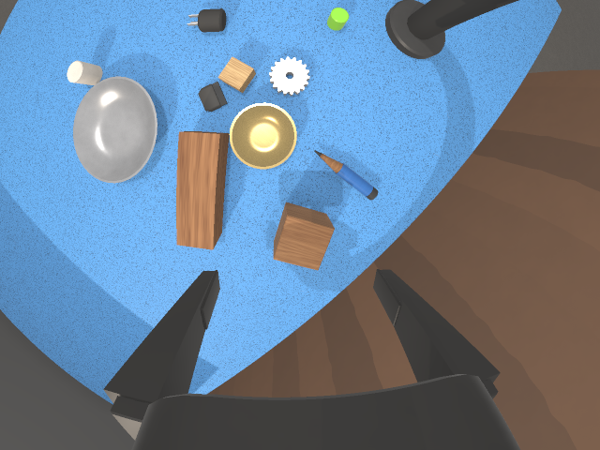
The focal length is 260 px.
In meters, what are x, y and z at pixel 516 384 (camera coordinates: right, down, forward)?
(0.299, 0.211, 0.226)

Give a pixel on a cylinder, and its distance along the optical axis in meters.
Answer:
[337,19], 0.249 meters

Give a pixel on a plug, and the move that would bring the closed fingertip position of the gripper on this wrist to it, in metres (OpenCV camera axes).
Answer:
[212, 97], offset (-0.107, -0.188, 0.171)

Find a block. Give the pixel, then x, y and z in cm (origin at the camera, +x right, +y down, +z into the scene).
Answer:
[201, 187], at (-11.2, -4.3, 28.4)

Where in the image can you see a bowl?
(262, 136)

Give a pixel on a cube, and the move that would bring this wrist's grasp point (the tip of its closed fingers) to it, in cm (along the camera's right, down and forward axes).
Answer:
(302, 236), offset (0.3, -1.2, 19.1)

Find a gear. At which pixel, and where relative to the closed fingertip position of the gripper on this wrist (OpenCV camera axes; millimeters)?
(293, 71), offset (-3, -212, 162)

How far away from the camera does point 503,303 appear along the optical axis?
0.326 metres

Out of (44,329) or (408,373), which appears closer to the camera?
(408,373)

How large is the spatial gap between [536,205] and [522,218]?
4.1 centimetres

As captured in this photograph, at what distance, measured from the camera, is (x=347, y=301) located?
0.679 m

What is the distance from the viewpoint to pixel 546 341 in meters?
0.226

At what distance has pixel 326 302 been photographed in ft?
1.382

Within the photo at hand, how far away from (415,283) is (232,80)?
1.680 ft

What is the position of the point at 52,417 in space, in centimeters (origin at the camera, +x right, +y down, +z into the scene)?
(-66.0, 54.1, 34.2)

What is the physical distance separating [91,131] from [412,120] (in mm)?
464

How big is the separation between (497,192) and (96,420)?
1.211 metres

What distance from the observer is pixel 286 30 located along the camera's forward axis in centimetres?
27.6

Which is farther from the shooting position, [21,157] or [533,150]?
[533,150]

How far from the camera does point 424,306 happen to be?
0.091m

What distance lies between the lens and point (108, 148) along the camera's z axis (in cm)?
30.1

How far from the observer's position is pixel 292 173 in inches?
13.56
